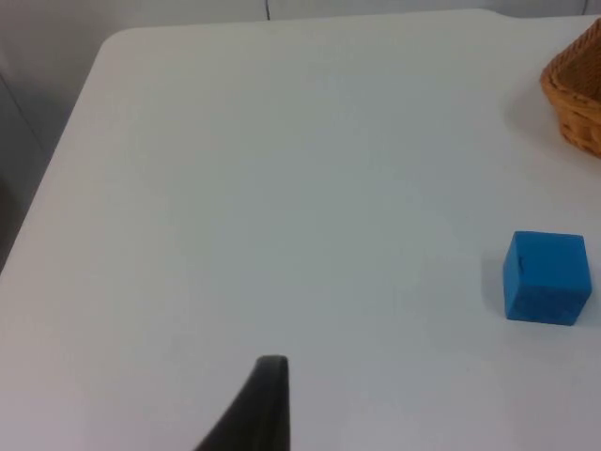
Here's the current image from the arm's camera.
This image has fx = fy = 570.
The camera's distance to the surface at column 329, row 389 comes out to 42 cm.
As the crow flies, the surface at column 566, row 93 to the surface at column 329, row 200 is 23 cm.
Of the surface at column 421, row 89 and the surface at column 566, row 93, the camera is farther from the surface at column 421, row 89.
The segment joining the surface at column 329, row 389 and the surface at column 111, row 16 has a length of 57 cm.
